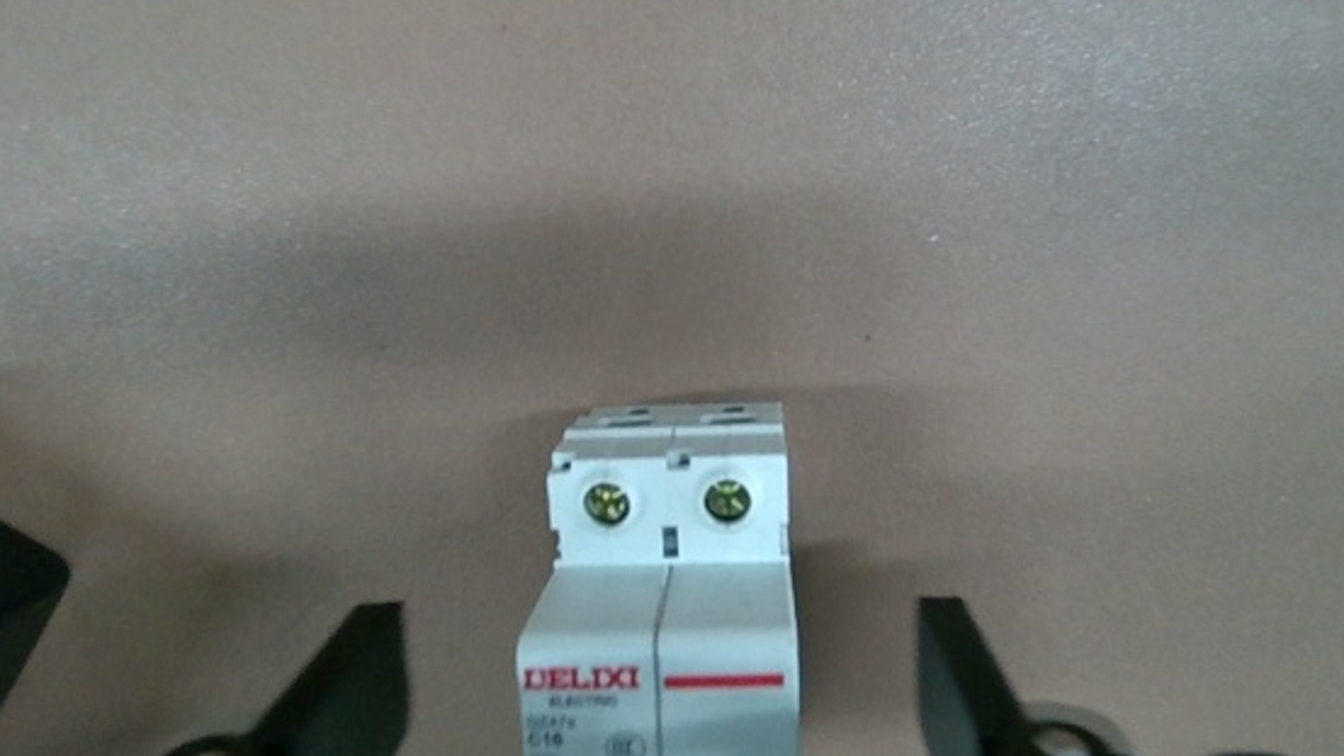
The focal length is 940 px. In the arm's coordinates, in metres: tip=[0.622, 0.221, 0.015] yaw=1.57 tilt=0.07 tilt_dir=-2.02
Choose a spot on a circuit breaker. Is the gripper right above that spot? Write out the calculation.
Circuit breaker: pixel (664, 667)
Where the gripper would land: (660, 623)
Offset right in the picture ≈ 0.005 m
Offset up in the picture ≈ 0.011 m (measured parallel to the ground, though from here the point appears below the landing spot)
Picture right, in the arm's axes = (cos(yaw), sin(yaw)) = (cos(1.57), sin(1.57)) = (0.001, 1.000)
Picture up, in the arm's axes = (-sin(yaw), cos(yaw)) = (-1.000, 0.001)
Move = offset right * picture right + offset up * picture up = 0.005 * (0.001, 1.000) + 0.011 * (-1.000, 0.001) = (-0.011, 0.005) m
Target = tip + move = (0.622, 0.221) + (-0.011, 0.005) = (0.611, 0.226) m
Distance to move = sqrt((-0.011)^2 + 0.005^2) = 0.012 m
Lined up (within 0.02 m)? 0.012 < 0.02, so yes
